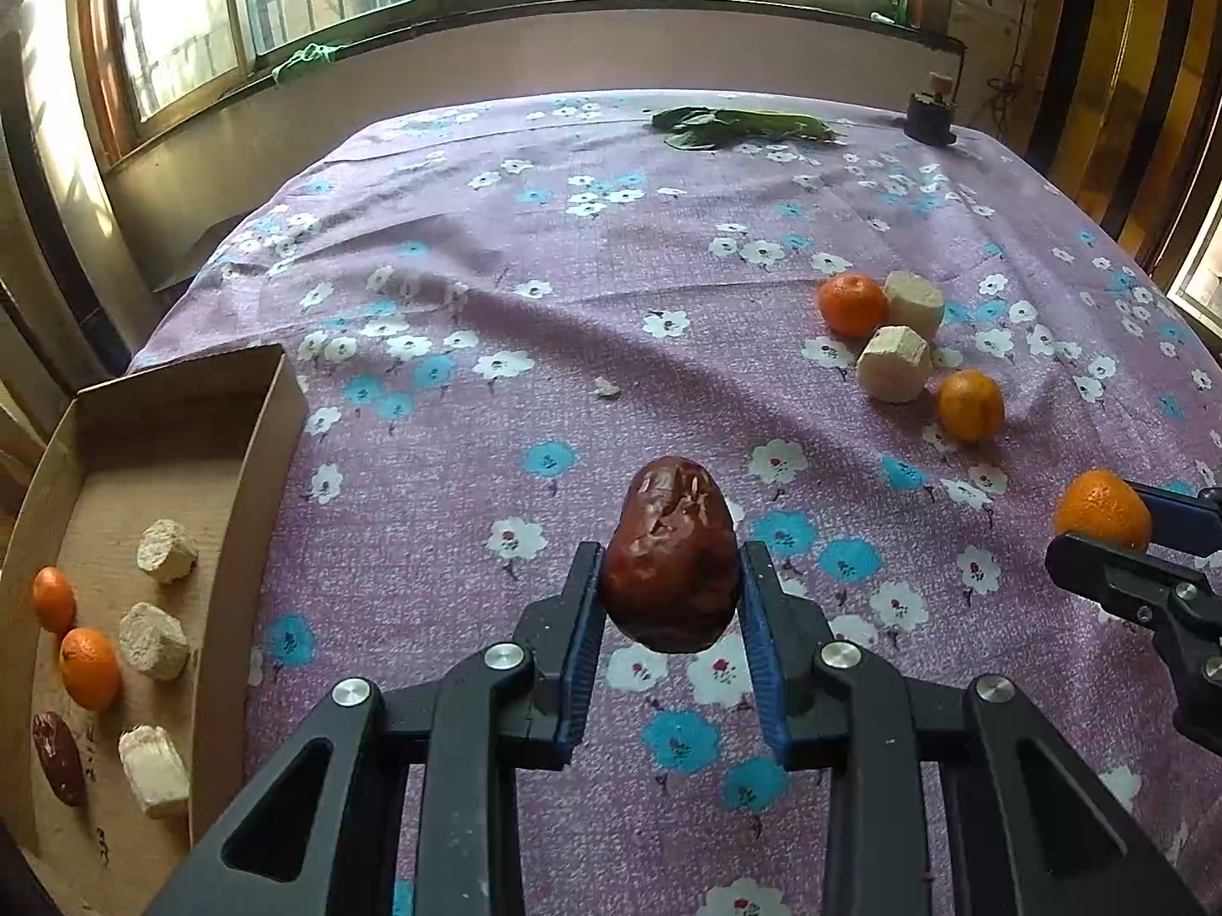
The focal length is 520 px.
Would shoving the pale peeled chunk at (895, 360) leftward bring it closer to the middle of the picture? yes
For someone facing the lens head-on, which arm, right or left, could reach the pale peeled chunk without crossing their body? left
